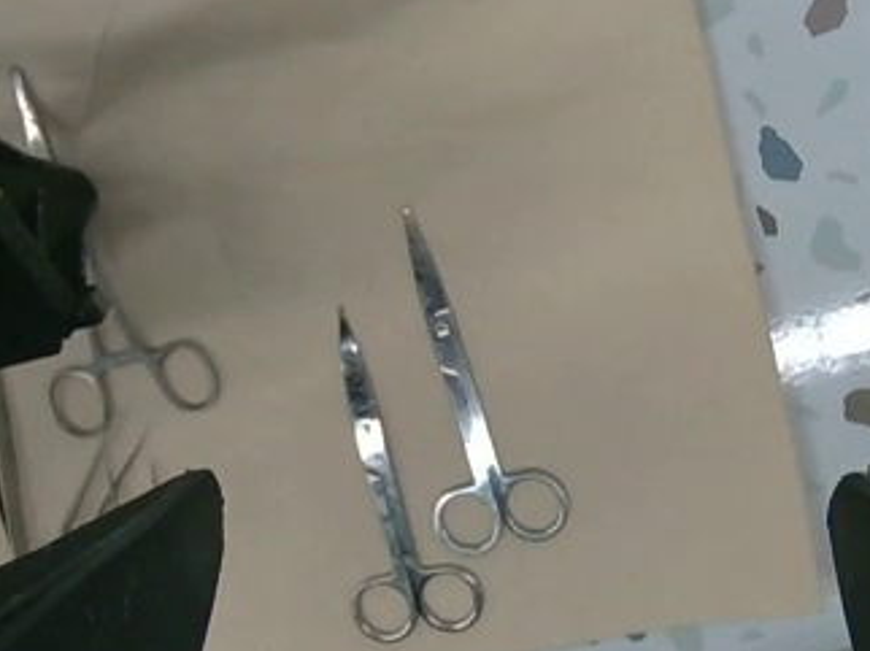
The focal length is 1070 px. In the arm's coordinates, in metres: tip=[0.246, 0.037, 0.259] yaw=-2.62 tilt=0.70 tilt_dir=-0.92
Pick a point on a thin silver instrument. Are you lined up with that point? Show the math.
Thin silver instrument: pixel (493, 490)
Where the gripper would land if it went straight down: (605, 301)
Error right in the image: about -0.042 m
Error up in the image: about -0.074 m
Image right, in the arm's axes = (cos(yaw), sin(yaw)) = (cos(-2.62), sin(-2.62)) = (-0.867, -0.498)
Image up, in the arm's axes = (-sin(yaw), cos(yaw)) = (0.498, -0.867)
Move = error right * image right + error up * image up = -0.042 * (-0.867, -0.498) + (-0.074) * (0.498, -0.867) = (0.000, 0.085) m
Goal = tip + move = (0.246, 0.037) + (0.000, 0.085) = (0.246, 0.122) m
Length of the move = sqrt(0.000^2 + 0.085^2) = 0.085 m
Lined up (within 0.02 m)? 0.085 >= 0.02, so no
